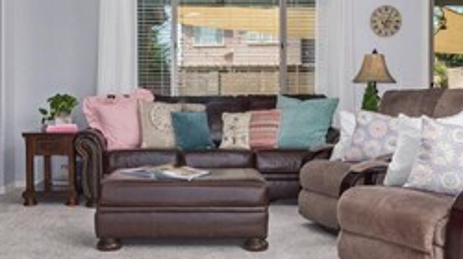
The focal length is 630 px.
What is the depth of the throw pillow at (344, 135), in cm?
456.2
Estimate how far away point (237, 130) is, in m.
5.79
